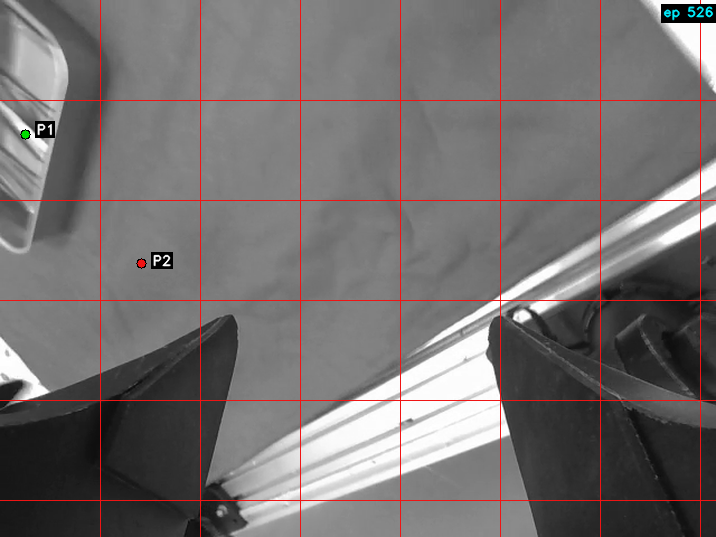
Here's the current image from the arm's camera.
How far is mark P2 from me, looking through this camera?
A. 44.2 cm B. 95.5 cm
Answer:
A
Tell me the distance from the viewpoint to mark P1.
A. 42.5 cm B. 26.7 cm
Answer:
A
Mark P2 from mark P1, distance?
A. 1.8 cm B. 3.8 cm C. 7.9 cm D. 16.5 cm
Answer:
D
